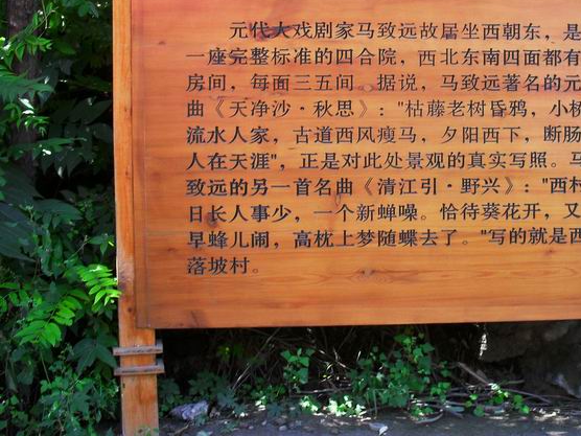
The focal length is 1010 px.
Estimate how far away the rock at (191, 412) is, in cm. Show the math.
Edges: (170, 414), (208, 407)
Actual size: about 17.2 cm
Size in the image = sqrt((208 - 170)^2 + (414 - 407)^2) = 39 px
Depth = focal length * actual size / size in the image = 1010 * 17.2 / 39 = 445.4 cm
